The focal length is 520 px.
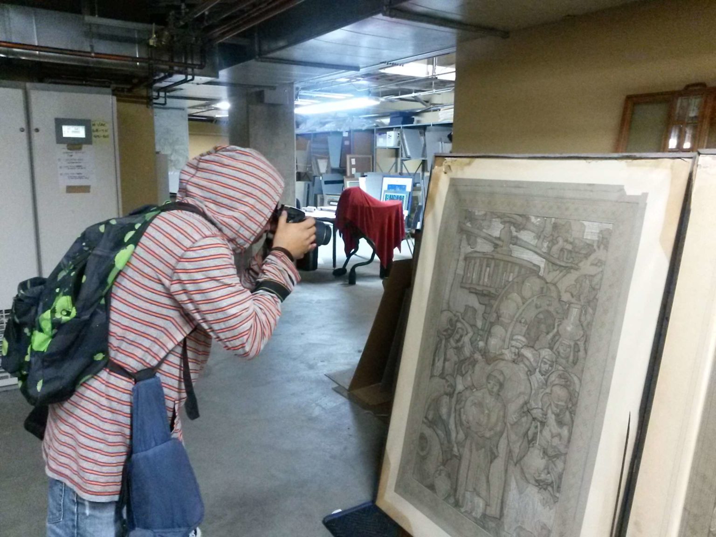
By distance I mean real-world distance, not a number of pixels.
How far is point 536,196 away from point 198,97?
6.76 m

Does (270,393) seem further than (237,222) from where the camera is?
Yes

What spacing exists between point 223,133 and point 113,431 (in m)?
13.2

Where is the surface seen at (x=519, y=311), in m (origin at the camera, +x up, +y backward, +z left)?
(-0.12, -1.49, -0.46)

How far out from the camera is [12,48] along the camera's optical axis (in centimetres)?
299

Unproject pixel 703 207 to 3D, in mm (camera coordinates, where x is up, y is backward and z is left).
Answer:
(136, -1164, -767)

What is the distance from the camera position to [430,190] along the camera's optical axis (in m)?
1.81

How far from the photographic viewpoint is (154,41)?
3271 millimetres

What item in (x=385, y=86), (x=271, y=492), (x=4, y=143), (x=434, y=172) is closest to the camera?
(x=434, y=172)

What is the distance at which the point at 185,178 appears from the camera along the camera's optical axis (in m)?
1.08

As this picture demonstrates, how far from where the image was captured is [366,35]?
274 centimetres

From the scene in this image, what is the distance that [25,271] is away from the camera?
3107 millimetres

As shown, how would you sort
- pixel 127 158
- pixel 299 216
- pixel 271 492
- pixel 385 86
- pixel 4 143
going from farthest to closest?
pixel 385 86 > pixel 127 158 > pixel 4 143 > pixel 271 492 > pixel 299 216

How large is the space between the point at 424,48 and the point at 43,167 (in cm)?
232

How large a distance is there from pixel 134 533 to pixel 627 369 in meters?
1.14

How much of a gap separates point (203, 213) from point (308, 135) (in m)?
11.4

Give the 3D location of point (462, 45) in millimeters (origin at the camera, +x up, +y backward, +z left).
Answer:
(1165, -2744, -548)

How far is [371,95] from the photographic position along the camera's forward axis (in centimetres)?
799

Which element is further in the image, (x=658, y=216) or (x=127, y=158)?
(x=127, y=158)

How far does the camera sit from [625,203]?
1292 millimetres

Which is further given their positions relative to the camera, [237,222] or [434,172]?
[434,172]

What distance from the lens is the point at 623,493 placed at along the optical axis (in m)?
1.24

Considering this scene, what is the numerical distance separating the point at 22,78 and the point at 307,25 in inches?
92.2
